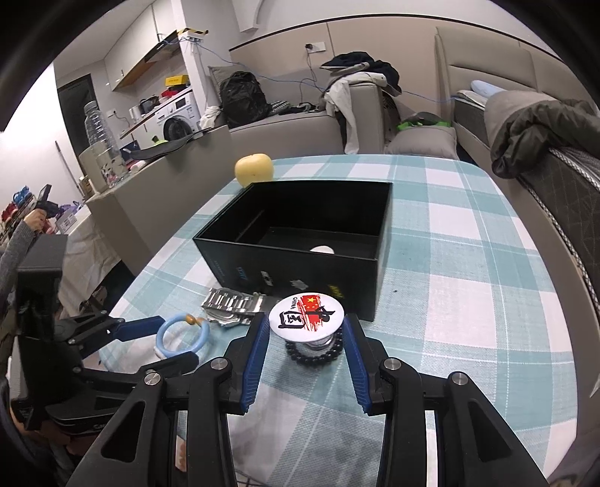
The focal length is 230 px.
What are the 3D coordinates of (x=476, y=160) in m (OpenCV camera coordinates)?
(0.904, -0.533, 0.913)

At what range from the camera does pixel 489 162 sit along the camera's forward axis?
0.745 metres

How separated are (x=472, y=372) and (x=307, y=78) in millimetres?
1999

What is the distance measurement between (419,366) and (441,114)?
78.51 inches

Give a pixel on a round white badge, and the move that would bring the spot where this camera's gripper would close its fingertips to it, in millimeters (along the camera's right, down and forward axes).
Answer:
(307, 312), offset (-1, -7, -1)

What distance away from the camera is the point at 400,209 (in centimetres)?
30.5

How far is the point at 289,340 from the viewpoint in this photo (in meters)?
0.115

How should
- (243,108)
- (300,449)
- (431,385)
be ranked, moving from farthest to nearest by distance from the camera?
1. (243,108)
2. (300,449)
3. (431,385)

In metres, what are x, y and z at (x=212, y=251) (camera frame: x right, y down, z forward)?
(-0.093, -0.008, 0.210)

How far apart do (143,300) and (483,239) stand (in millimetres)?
465

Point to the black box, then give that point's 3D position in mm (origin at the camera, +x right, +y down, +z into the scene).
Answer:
(300, 239), at (-9, -25, 290)

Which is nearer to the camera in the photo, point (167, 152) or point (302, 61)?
point (167, 152)

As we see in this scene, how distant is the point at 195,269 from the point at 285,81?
6.218 feet

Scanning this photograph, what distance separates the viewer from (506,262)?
0.198m

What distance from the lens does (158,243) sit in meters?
0.418

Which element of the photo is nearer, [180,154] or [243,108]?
[180,154]

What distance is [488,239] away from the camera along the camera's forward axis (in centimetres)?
22.9

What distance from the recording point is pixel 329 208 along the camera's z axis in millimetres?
267

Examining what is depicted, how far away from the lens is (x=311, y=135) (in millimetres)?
1277
